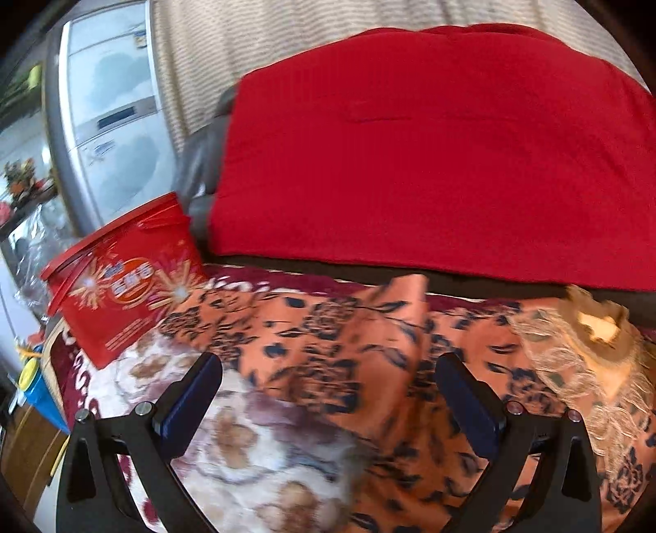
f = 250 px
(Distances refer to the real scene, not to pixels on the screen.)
measured distance the spot at pixel (410,223) to the spot at pixel (525,267) ... 17.8cm.
the spot at pixel (542,315) vs the red cloth at pixel (431,156) nearer ... The spot at pixel (542,315).
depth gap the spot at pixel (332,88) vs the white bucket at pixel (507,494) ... White bucket not found.
red bucket (x, y) ... (123,283)
